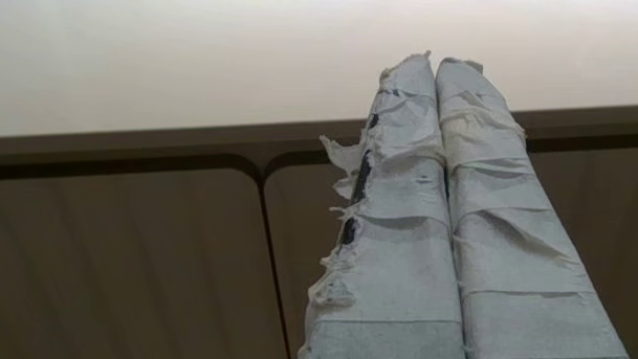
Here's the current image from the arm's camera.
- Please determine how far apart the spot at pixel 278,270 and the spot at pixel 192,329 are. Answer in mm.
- 107 millimetres.
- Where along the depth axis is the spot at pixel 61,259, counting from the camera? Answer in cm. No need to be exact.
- 55 centimetres.
